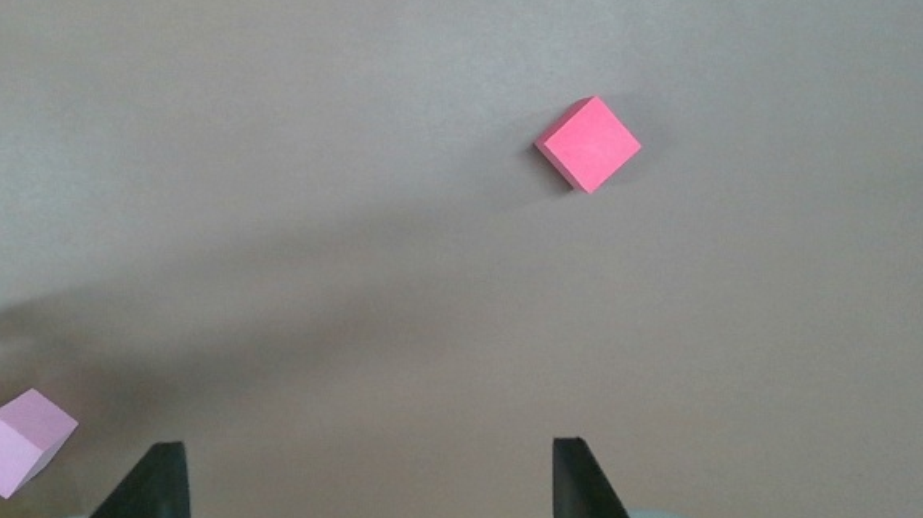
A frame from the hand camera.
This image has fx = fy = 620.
The sideways correction needed to align the end effector with the pink block at column 586, row 143 is 6.4 inches to the right.
In the wrist camera image, pointing straight at the pink block at column 586, row 143 requires the gripper to move up.
The remaining forward travel before the fingers are even with the pink block at column 586, row 143 is 14.8 inches.
